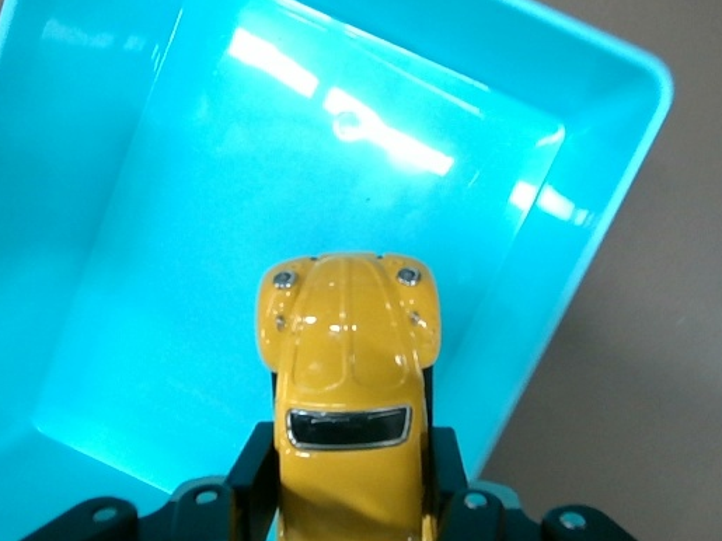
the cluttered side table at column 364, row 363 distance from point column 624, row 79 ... cluttered side table not found
